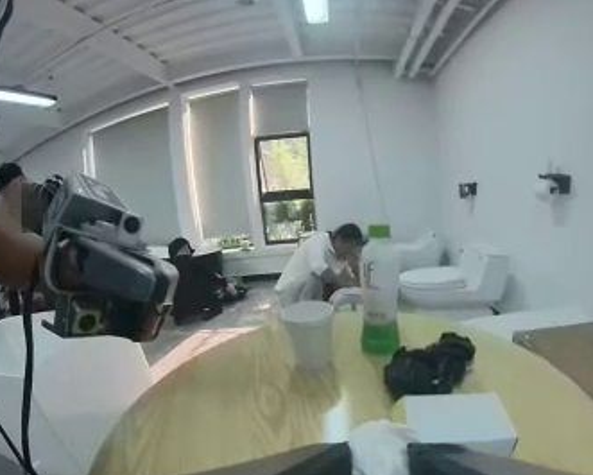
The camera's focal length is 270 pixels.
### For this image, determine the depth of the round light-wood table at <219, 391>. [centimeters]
Its depth is about 32.1 cm.

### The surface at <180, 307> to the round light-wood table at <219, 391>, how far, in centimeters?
About 247.9 cm, straight-line.

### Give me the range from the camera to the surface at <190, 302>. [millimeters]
The camera is 2554 mm from the surface at <190, 302>.

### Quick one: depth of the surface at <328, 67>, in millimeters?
3229 mm from the camera.

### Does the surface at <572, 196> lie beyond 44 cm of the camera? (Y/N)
Y

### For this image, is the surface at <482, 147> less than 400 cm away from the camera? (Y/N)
Y

